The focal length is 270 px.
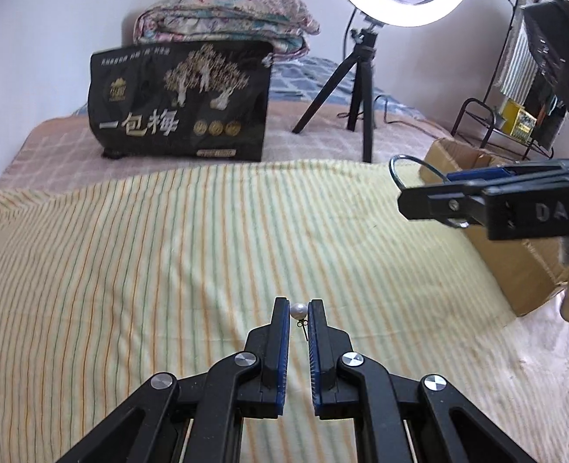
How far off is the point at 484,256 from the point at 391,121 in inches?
15.72

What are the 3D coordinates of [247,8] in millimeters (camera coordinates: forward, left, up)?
(744, 150, 832)

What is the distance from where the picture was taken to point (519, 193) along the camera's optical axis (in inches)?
2.60

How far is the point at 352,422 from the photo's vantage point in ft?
0.423

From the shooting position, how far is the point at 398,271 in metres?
0.221

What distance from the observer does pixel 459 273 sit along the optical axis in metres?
0.228

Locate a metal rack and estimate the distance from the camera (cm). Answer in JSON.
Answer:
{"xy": [488, 134], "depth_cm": 137.0}

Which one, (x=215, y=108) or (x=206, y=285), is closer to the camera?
(x=206, y=285)

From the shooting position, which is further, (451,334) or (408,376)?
(451,334)

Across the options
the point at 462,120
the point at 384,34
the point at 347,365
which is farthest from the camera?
the point at 462,120

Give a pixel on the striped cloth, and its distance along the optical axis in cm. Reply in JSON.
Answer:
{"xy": [163, 247], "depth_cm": 20.5}

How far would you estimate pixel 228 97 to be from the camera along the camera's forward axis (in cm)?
27.0

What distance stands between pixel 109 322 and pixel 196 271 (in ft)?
0.258

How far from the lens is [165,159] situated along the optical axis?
0.302 m

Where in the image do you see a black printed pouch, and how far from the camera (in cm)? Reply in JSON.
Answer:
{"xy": [181, 102], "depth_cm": 26.9}

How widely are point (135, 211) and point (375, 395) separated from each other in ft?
0.803

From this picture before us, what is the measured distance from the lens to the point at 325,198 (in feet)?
0.922

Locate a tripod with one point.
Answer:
(361, 85)

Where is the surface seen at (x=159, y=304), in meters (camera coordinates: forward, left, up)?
(0.170, 0.088, -0.051)

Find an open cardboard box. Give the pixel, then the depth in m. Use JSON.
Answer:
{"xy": [509, 255], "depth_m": 0.204}

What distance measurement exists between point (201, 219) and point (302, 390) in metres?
0.165

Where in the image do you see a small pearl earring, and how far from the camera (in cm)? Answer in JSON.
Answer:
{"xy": [297, 311], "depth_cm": 11.7}

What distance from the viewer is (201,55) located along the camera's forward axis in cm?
23.7
